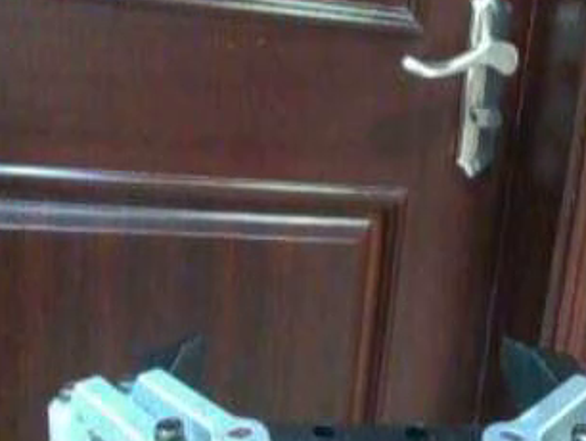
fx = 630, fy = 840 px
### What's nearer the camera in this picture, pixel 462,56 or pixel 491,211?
Pixel 462,56 sits closer.

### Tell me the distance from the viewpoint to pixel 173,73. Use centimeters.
The depth is 60.0 cm.

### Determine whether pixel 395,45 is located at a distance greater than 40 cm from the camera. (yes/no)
yes

